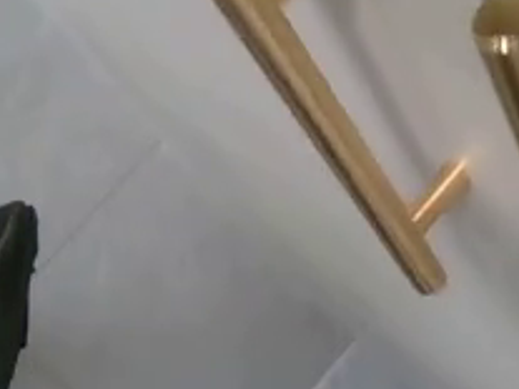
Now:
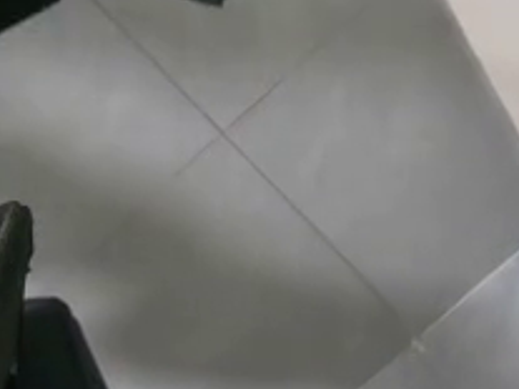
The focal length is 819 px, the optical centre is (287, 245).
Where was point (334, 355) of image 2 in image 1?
out of view
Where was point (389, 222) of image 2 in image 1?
[179, 384]
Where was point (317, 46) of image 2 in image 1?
[73, 230]
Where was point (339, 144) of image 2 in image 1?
[113, 319]
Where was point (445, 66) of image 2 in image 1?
[209, 230]
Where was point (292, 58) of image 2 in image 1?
[49, 246]
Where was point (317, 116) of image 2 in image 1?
[85, 297]
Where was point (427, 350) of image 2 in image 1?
out of view
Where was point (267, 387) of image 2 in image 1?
out of view
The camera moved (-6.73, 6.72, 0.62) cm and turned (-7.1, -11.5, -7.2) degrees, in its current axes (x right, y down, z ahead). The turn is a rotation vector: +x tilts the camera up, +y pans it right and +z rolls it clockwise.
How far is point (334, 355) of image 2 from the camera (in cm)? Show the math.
Same point in image 1: out of view, so can't triangulate
Depth ≈ 109.3 cm
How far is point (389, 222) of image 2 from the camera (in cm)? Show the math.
Same point in image 1: (179, 384)
Lens distortion: small
Corrected for the turn = (179, 384) rotated by (7.1, 11.5, 7.2) degrees = (334, 276)
Parallax in x = 334 - 389 = -55 px
Pixels from centre = 334 - 287 = 47 px
Depth = (focal length · move right - pixels from centre · move ahead) / parallax = (819 · (-6.73) - 47 · 0.62) / (-55) = (-5511.87 - 29.14) / (-55) = -5541.01 / (-55) = 100.7 cm
